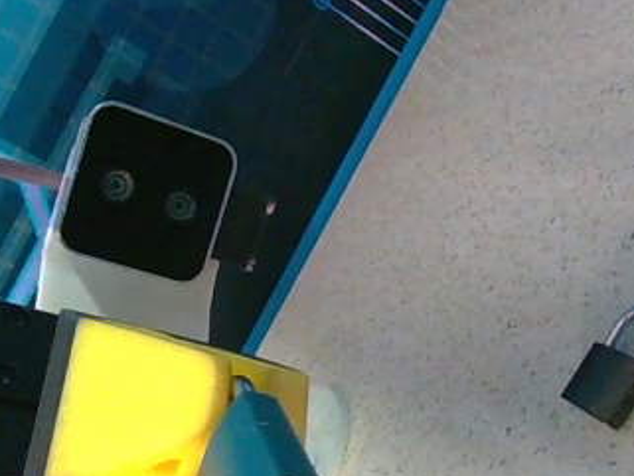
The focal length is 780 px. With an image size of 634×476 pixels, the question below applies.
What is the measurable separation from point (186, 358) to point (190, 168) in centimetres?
9.7

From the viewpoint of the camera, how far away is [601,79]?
44.4 centimetres

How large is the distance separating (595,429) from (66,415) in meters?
0.242

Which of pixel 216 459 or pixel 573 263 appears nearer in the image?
pixel 216 459

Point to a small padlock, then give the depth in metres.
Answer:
[607, 384], 0.301 metres

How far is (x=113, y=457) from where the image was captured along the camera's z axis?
125 millimetres

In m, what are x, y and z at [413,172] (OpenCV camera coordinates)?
(0.074, -0.049, 0.608)

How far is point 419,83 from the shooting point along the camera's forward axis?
2.284 feet

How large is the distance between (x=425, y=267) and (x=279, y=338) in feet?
0.686

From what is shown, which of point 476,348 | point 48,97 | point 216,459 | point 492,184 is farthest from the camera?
point 48,97

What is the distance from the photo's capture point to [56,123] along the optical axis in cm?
71.3

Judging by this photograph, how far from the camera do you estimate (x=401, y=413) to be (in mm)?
440

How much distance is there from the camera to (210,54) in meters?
0.756

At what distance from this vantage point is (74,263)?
8.03 inches

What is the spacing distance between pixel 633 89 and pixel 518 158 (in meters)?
0.082

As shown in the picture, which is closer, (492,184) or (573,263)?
(573,263)

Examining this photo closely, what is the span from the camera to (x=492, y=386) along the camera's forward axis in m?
0.383

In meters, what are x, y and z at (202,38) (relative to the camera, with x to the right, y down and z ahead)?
(-0.109, -0.187, 0.753)
